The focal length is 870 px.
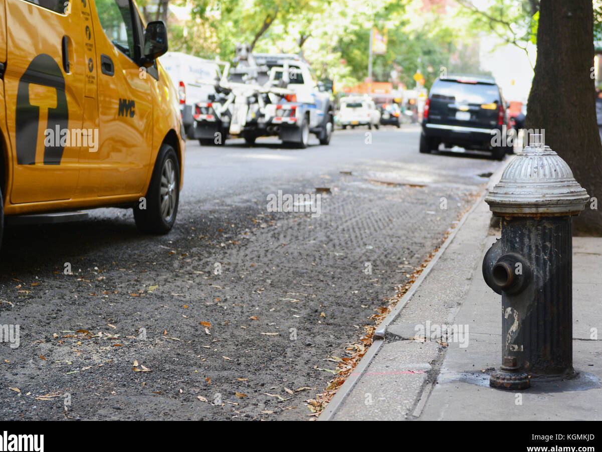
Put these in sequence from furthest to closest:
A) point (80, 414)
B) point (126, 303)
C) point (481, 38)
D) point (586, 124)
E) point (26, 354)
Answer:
point (481, 38)
point (586, 124)
point (126, 303)
point (26, 354)
point (80, 414)

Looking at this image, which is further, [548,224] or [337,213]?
[337,213]

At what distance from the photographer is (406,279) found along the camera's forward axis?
271 inches

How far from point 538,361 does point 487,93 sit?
18698mm

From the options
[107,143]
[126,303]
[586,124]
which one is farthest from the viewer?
[586,124]

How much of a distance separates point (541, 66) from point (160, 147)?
3.80 meters

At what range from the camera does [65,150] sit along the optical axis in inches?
236

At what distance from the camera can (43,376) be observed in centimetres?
404

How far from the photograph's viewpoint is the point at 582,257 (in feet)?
24.2

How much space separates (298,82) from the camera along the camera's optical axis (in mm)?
23023

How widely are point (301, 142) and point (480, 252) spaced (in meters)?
14.6

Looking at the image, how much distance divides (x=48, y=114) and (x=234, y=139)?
838 inches

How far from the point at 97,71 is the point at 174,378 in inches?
120

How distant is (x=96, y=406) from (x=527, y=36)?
26.0 metres

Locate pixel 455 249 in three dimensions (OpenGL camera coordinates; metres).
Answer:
(1.39, -0.21, -7.75)

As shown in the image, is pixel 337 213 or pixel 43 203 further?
pixel 337 213

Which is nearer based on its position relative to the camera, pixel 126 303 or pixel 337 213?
pixel 126 303

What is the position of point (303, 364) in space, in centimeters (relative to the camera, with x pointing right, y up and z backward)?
(1, -73, -452)

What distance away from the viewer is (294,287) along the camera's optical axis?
6296 millimetres

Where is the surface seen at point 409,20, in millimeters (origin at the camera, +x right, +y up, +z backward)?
(7916, 15028, -63376)

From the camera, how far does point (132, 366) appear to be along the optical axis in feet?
14.0

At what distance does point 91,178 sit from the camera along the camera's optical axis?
6511 mm
